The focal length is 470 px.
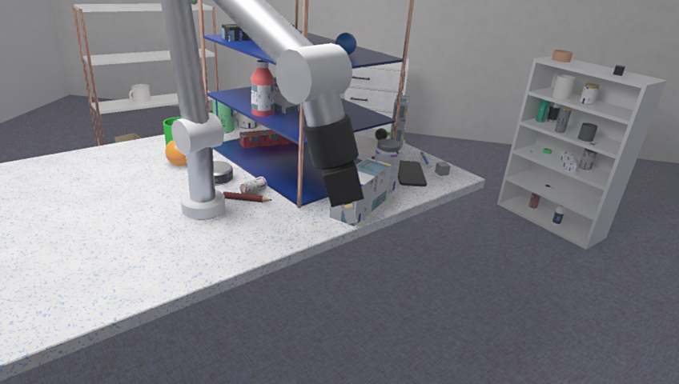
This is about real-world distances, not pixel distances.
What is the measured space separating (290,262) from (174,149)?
1.669 ft

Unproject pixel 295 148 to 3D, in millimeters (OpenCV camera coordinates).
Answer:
(-133, -133, 1450)

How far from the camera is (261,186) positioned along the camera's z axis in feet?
3.894

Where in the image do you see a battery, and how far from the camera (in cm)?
[253, 186], 116.8 cm

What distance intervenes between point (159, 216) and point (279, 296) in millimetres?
1080

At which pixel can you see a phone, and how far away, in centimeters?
(411, 174), 133.9 centimeters

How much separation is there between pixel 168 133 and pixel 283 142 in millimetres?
334

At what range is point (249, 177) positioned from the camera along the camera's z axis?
1.270 m

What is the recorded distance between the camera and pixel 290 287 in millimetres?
2115

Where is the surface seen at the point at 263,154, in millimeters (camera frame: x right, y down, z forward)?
(-224, -109, 1390)

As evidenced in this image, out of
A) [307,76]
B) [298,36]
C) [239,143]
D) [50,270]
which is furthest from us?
[239,143]

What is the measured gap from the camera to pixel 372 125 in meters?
1.207

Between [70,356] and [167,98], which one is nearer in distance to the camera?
[70,356]

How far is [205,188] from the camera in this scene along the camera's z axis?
3.441 ft

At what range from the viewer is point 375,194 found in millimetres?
1138

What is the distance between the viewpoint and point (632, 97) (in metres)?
2.413

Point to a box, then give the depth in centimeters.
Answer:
(262,138), 143.3 centimeters

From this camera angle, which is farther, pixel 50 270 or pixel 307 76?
pixel 50 270

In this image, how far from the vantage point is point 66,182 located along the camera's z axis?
1.173 metres

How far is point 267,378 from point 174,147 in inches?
35.17
